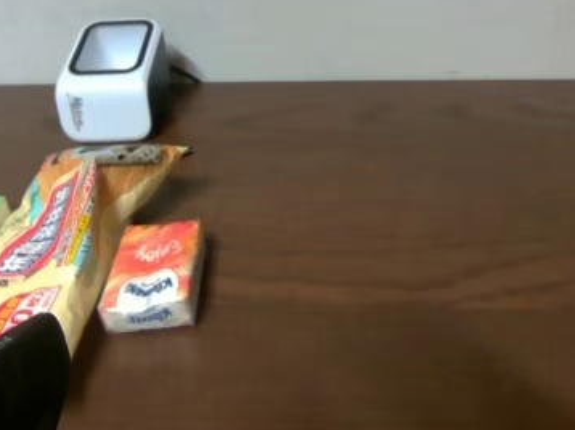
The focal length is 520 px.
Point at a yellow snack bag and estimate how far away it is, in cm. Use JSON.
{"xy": [39, 270], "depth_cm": 29.8}
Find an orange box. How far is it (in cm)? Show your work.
Location: (150, 300)
Opposite edges: (108, 281), (199, 272)
Size in pixels = √((199 - 108)² + (281 - 272)²) = 91 px
Real size ≈ 5.3 cm
Distance = focal length · real size / size in pixels = 520 · 5.3 / 91 = 30.3 cm
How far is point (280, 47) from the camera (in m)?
0.599
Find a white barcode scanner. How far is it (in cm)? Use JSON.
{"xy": [113, 79], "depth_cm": 48.1}
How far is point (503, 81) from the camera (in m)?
0.592
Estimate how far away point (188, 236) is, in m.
0.330
